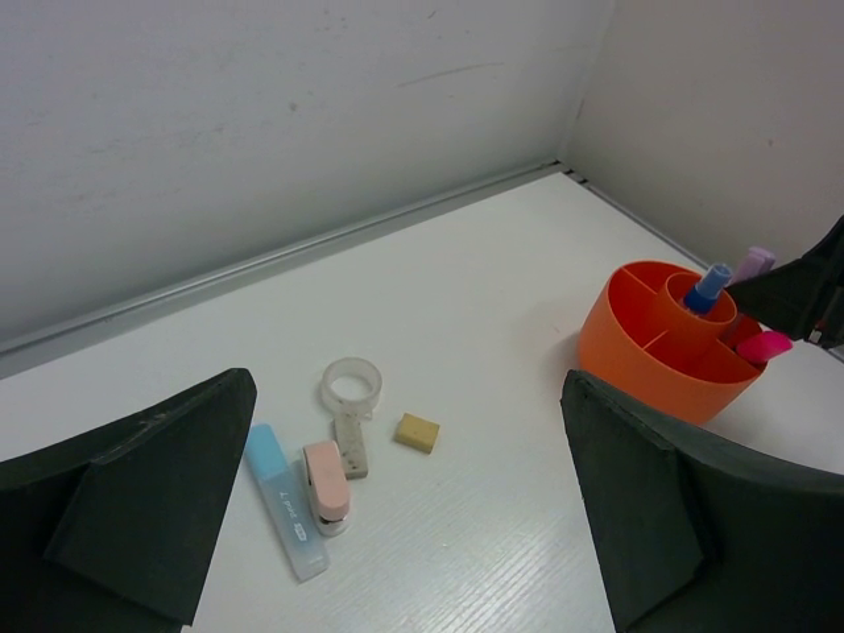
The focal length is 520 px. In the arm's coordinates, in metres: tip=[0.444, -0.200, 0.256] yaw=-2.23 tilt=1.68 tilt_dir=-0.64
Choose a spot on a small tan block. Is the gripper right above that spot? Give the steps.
Small tan block: at (417, 434)
Going straight down, the gripper lands at: (353, 631)
Gap right in the picture: about 0.038 m
Gap up in the picture: about 0.141 m
Picture right, in the arm's axes = (cos(yaw), sin(yaw)) = (cos(-2.23), sin(-2.23)) = (-0.612, -0.790)
Picture up, in the arm's axes = (-sin(yaw), cos(yaw)) = (0.790, -0.612)
Move = gap right * picture right + gap up * picture up = 0.038 * (-0.612, -0.790) + 0.141 * (0.790, -0.612) = (0.088, -0.116) m
New position = tip + move = (0.444, -0.200) + (0.088, -0.116) = (0.532, -0.316) m
Length of the move = sqrt(0.088^2 + (-0.116)^2) = 0.146 m
Lined up (within 0.02 m)? 0.146 >= 0.02, so no
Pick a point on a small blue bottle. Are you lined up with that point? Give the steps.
Small blue bottle: at (282, 491)
Going straight down, the gripper lands at: (353, 631)
Gap right in the picture: about -0.059 m
Gap up in the picture: about 0.082 m
Picture right, in the arm's axes = (cos(yaw), sin(yaw)) = (cos(-2.23), sin(-2.23)) = (-0.612, -0.790)
Picture up, in the arm's axes = (-sin(yaw), cos(yaw)) = (0.790, -0.612)
Move = gap right * picture right + gap up * picture up = -0.059 * (-0.612, -0.790) + 0.082 * (0.790, -0.612) = (0.101, -0.004) m
New position = tip + move = (0.444, -0.200) + (0.101, -0.004) = (0.545, -0.204) m
Length of the move = sqrt(0.101^2 + (-0.004)^2) = 0.101 m
Lined up (within 0.02 m)? 0.101 >= 0.02, so no
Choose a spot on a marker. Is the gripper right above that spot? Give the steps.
Marker: at (702, 297)
Going straight down, the gripper lands at: (353, 631)
Gap right in the picture: about 0.251 m
Gap up in the picture: about 0.212 m
Picture right, in the arm's axes = (cos(yaw), sin(yaw)) = (cos(-2.23), sin(-2.23)) = (-0.612, -0.790)
Picture up, in the arm's axes = (-sin(yaw), cos(yaw)) = (0.790, -0.612)
Move = gap right * picture right + gap up * picture up = 0.251 * (-0.612, -0.790) + 0.212 * (0.790, -0.612) = (0.014, -0.328) m
New position = tip + move = (0.444, -0.200) + (0.014, -0.328) = (0.458, -0.528) m
Length of the move = sqrt(0.014^2 + (-0.328)^2) = 0.328 m
Lined up (within 0.02 m)? 0.328 >= 0.02, so no
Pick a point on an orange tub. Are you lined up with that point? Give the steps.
Orange tub: at (661, 352)
Going straight down, the gripper lands at: (353, 631)
Gap right in the picture: about 0.241 m
Gap up in the picture: about 0.203 m
Picture right, in the arm's axes = (cos(yaw), sin(yaw)) = (cos(-2.23), sin(-2.23)) = (-0.612, -0.790)
Picture up, in the arm's axes = (-sin(yaw), cos(yaw)) = (0.790, -0.612)
Move = gap right * picture right + gap up * picture up = 0.241 * (-0.612, -0.790) + 0.203 * (0.790, -0.612) = (0.013, -0.315) m
New position = tip + move = (0.444, -0.200) + (0.013, -0.315) = (0.457, -0.515) m
Length of the move = sqrt(0.013^2 + (-0.315)^2) = 0.315 m
Lined up (within 0.02 m)? 0.315 >= 0.02, so no
